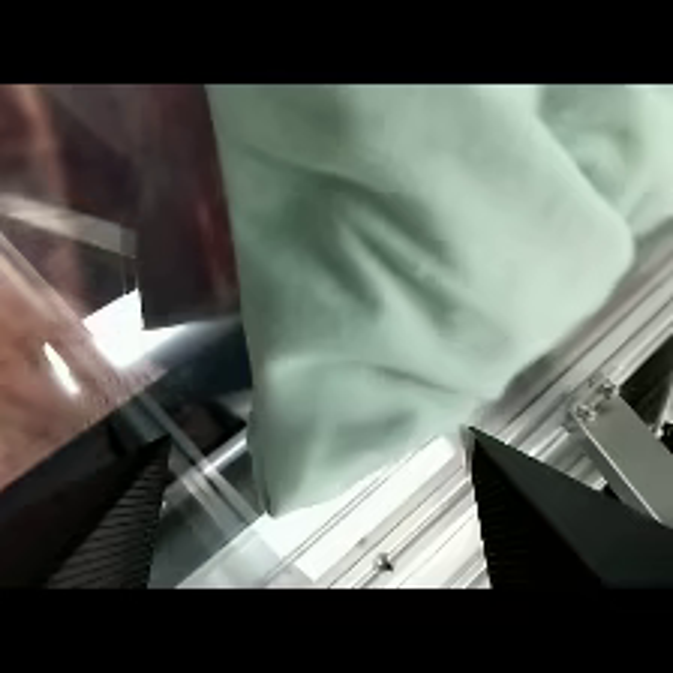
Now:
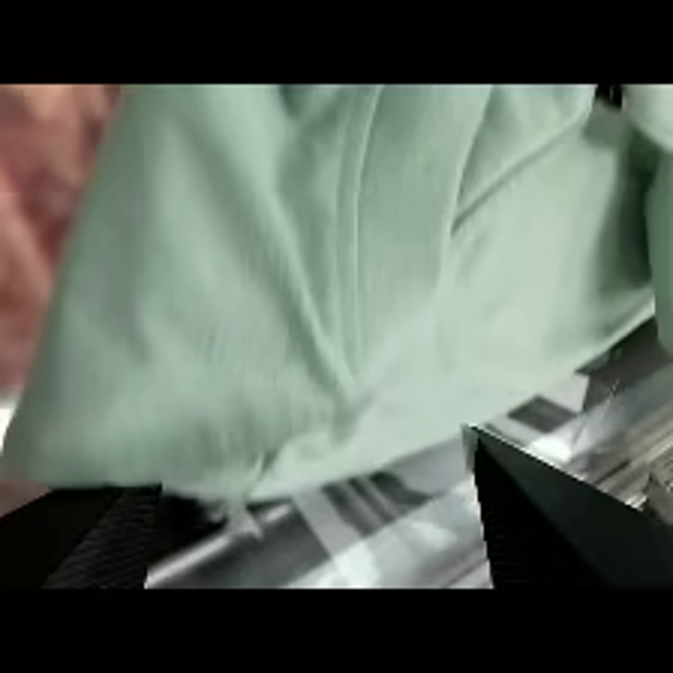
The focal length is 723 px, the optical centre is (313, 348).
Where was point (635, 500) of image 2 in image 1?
[549, 440]
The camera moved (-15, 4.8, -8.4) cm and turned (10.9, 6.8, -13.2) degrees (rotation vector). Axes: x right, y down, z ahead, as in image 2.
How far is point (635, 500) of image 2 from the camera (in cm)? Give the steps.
Same point in image 1: (549, 440)
Lens distortion: small
Without the rotation = (549, 440) rotated by (-10.9, -6.8, 13.2) degrees = (423, 623)
Parallax in x = 423 - 635 = -212 px
Pixels from centre = 423 - 313 = 110 px
Depth = (focal length × move right - pixels from centre × move ahead) / parallax = (723 × (-15) - 110 × (-8.4)) / (-212) = (-10845 - (-924)) / (-212) = -9921 / (-212) = 46.8 cm
